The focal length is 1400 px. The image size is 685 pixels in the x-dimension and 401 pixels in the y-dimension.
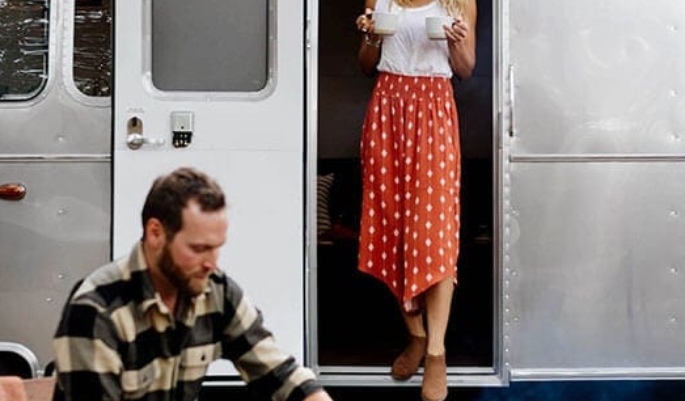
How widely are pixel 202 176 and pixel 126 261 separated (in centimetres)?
30

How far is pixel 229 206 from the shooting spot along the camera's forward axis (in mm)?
5857

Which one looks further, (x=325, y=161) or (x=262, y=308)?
(x=325, y=161)

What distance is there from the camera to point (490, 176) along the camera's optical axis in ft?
27.3

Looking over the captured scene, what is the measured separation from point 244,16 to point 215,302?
2408 millimetres

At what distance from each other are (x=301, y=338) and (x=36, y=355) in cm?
109

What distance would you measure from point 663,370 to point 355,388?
1.30 metres

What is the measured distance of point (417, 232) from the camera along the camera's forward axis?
583 cm

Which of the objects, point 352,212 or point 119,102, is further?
point 352,212

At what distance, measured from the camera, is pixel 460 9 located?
577cm

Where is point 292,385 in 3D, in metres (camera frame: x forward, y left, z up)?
(3.79, 0.13, -0.50)

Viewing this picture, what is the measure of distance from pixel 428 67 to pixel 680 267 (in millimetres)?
1344

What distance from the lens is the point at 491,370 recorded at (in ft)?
19.3

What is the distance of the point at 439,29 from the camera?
563cm

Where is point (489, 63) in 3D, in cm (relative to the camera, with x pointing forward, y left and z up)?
(857, -90, 84)

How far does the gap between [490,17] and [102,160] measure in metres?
3.18

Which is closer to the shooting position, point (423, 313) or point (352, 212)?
point (423, 313)

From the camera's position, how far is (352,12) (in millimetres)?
8589

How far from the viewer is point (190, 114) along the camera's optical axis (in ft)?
19.2

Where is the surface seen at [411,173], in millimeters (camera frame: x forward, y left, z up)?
(5901, -294, 113)

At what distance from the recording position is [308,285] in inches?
231
